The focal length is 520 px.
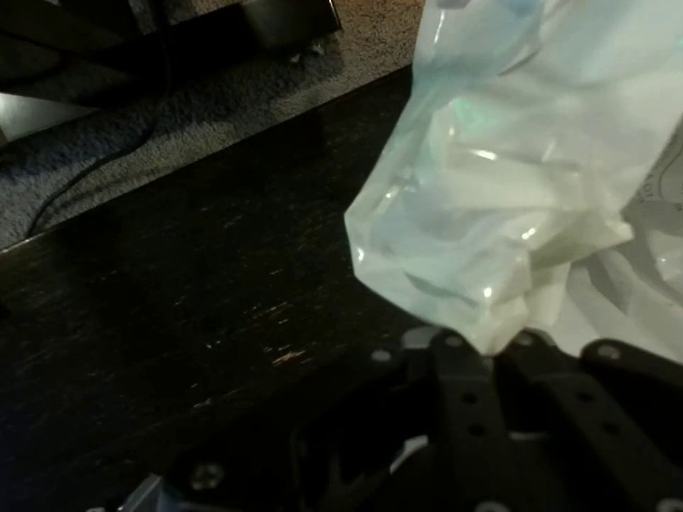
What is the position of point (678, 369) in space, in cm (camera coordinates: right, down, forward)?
(7.3, 2.5, 11.0)

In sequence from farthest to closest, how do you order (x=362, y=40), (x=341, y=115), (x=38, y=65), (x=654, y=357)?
(x=362, y=40)
(x=38, y=65)
(x=341, y=115)
(x=654, y=357)

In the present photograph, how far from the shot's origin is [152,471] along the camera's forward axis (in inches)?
21.62

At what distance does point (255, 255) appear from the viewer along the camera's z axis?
500 mm

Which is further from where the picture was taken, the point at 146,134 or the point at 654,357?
the point at 146,134

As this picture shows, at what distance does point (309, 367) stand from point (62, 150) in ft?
2.111

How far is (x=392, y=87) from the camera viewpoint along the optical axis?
0.464 m

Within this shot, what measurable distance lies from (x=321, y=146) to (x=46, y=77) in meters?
0.342

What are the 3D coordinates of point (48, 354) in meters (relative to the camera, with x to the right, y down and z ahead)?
(-0.285, 0.096, 0.523)

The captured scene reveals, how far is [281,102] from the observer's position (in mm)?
884

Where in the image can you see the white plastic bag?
(478, 207)

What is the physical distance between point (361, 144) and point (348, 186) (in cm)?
4.0

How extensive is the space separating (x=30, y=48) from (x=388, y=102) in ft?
1.108

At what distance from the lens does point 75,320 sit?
51.5cm

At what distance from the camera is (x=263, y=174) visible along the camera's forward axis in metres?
0.484

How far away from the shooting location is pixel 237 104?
34.84 inches

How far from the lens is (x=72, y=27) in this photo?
1.850 ft

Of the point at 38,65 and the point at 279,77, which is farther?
the point at 279,77
